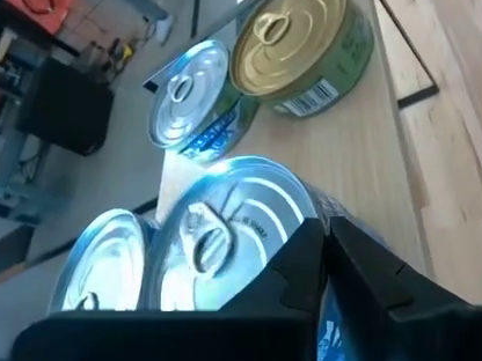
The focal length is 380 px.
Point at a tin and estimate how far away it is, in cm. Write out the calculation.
Location: (199, 102)
Edge pixels: (181, 152), (228, 56)
Size in the image = √((228 - 181)² + (152 - 56)²) = 107 px
True size ≈ 7.1 cm
Distance = focal length × true size / size in the image = 380 × 7.1 / 107 = 25.2 cm
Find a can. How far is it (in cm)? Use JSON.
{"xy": [305, 42], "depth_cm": 20.4}
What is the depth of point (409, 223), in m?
0.163
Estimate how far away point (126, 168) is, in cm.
267.3
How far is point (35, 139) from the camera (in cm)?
339.8
